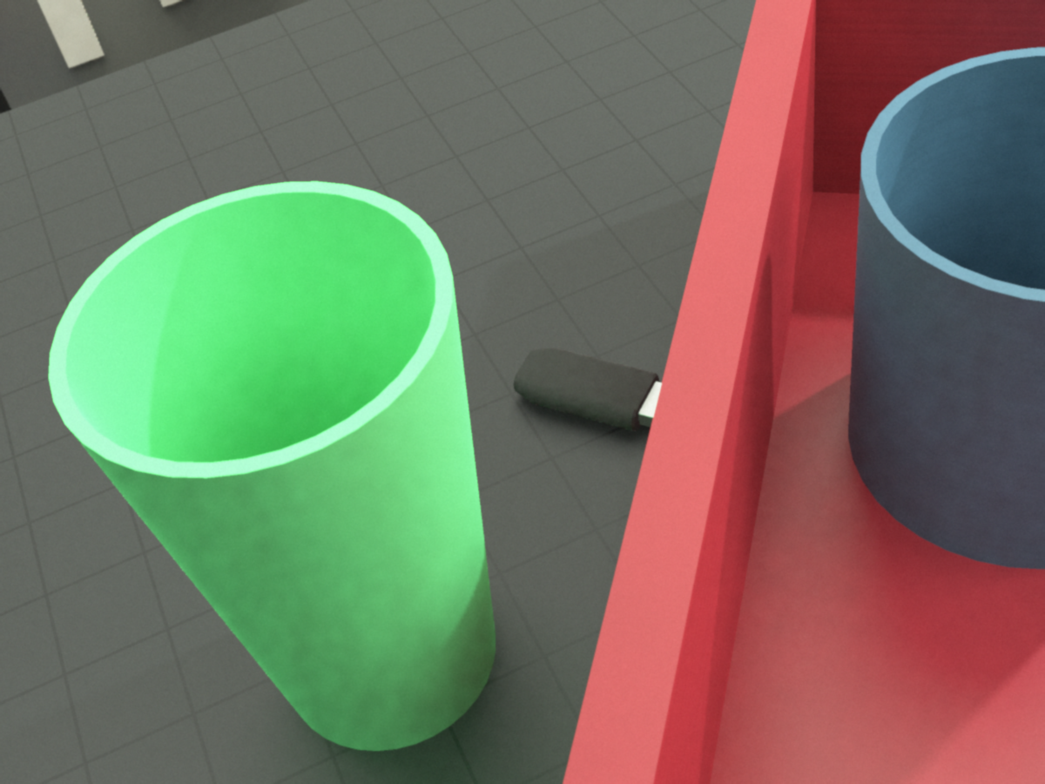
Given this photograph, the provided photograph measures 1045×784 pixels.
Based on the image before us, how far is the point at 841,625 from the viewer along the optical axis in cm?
30.4

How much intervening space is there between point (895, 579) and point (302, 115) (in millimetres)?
268

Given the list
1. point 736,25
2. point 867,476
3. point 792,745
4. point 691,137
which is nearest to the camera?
point 792,745

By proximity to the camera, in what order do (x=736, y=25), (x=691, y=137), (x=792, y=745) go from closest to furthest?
(x=792, y=745)
(x=691, y=137)
(x=736, y=25)

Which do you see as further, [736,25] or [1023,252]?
[736,25]

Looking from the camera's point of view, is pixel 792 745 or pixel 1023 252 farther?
pixel 1023 252

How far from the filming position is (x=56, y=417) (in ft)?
1.277

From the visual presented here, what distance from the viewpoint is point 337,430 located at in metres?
0.216

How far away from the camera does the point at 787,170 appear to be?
12.74 inches

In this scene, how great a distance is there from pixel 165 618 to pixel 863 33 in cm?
23.5

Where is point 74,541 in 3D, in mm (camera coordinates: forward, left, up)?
(357, 118, -39)

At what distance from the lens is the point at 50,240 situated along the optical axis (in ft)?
1.460

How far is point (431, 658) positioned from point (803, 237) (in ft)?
0.573

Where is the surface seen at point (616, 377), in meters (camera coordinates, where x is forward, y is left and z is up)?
(0.357, -0.025, 0.004)

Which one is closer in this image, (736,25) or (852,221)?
(852,221)

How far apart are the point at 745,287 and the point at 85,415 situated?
0.431 ft

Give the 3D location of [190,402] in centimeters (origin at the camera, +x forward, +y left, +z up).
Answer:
(27.6, 6.8, -0.2)

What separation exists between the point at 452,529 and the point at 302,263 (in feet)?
0.201

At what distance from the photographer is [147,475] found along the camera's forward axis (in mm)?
216

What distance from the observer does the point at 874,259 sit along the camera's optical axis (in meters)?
0.277

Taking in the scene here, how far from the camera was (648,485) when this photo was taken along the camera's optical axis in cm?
24.7

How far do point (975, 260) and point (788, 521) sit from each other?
0.270ft

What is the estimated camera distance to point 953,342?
0.266 m
